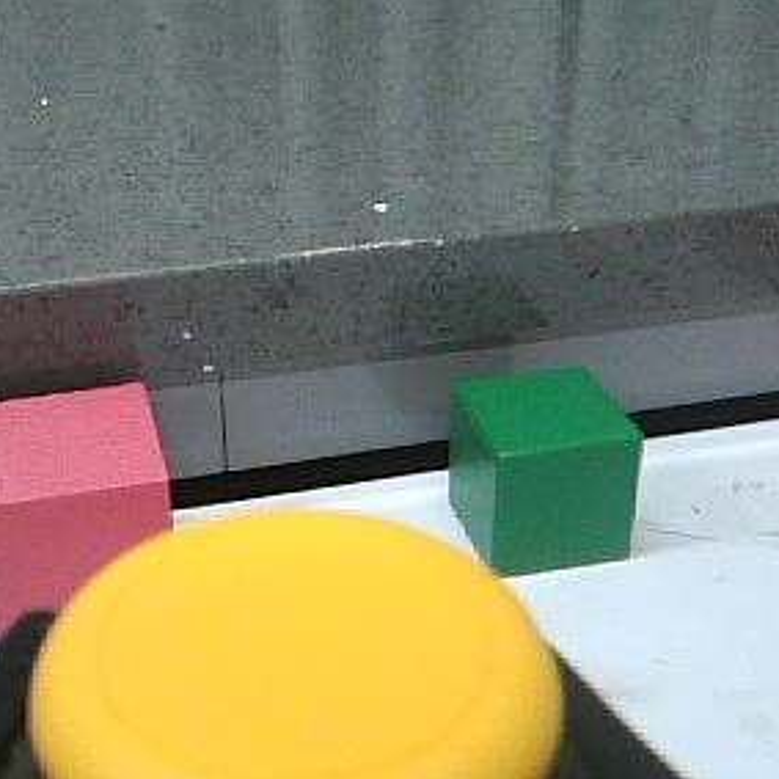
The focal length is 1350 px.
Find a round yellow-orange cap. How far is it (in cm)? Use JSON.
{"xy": [298, 708], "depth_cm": 9.2}
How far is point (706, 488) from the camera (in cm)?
48.2
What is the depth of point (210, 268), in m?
0.436
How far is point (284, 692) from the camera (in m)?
0.093
